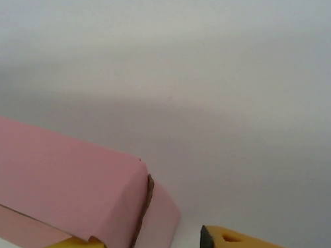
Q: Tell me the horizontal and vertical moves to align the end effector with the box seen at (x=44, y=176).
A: I'd say 1.6 inches left and 0.8 inches up.
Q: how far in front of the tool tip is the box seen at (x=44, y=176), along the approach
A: 0.4 inches from the fingertips.
